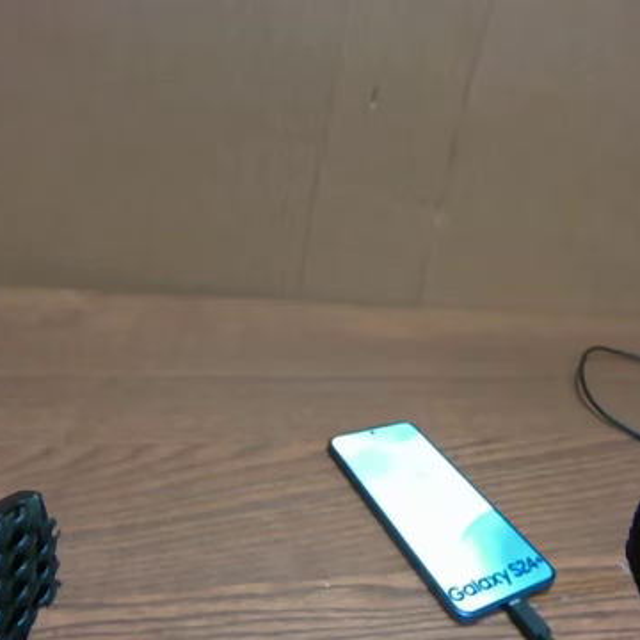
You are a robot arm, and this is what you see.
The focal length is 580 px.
Give the straight-line distance between the phone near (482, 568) and the tool tip. Roughly is fine. Reply in plain English. -> 275 mm away.
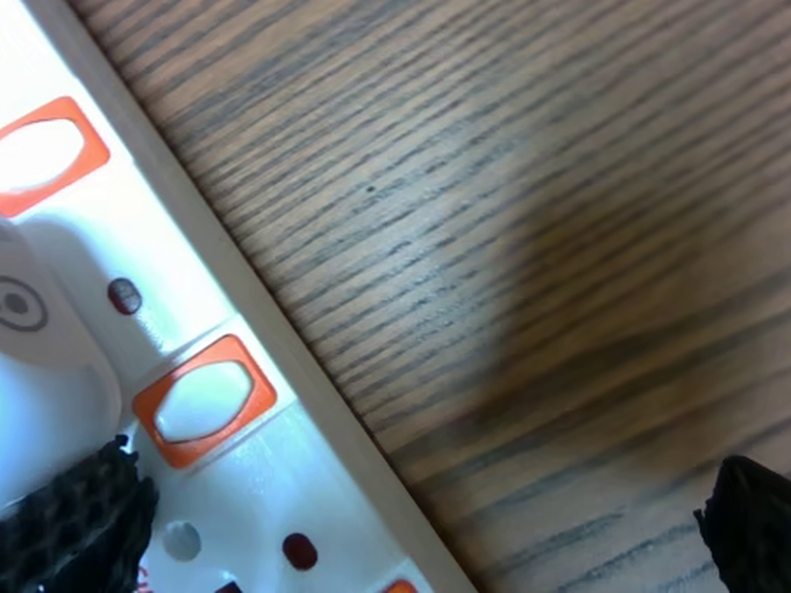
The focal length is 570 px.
Give the straight-line distance between the white power strip and the tool tip. Roughly is fine. Reply in plain English. -> 97 mm away.
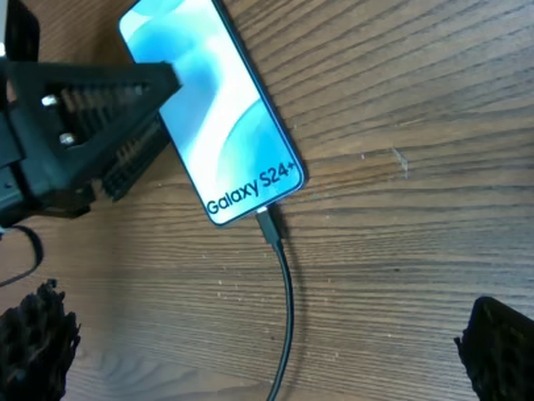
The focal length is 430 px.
Give the straight-line distance between the phone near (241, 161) and the tool tip. Roughly is fine. Reply in plain English. -> 181 mm away.
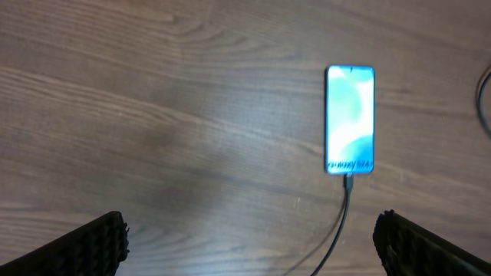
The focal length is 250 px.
Give the straight-line distance between the phone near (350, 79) and the tool tip. Roughly is fine. Reply in plain English. -> 332 mm away.
